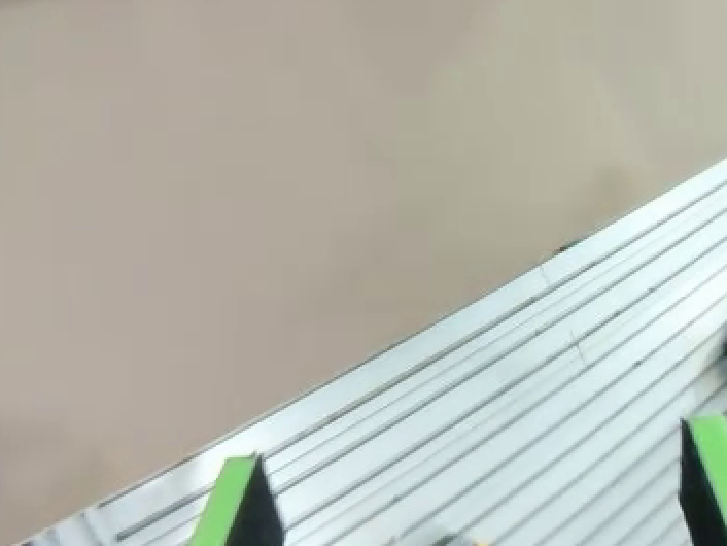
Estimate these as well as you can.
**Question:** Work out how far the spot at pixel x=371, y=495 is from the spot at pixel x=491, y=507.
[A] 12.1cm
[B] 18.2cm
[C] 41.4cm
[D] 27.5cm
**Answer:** [A] 12.1cm

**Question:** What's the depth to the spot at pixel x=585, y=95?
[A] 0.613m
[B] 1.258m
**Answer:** [A] 0.613m

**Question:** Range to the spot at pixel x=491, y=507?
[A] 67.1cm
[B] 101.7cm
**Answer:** [A] 67.1cm

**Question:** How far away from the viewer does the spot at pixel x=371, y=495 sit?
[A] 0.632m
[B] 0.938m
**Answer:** [A] 0.632m

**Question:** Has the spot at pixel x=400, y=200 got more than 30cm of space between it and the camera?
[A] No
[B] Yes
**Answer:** [B] Yes

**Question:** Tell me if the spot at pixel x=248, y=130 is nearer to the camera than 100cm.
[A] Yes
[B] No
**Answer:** [A] Yes

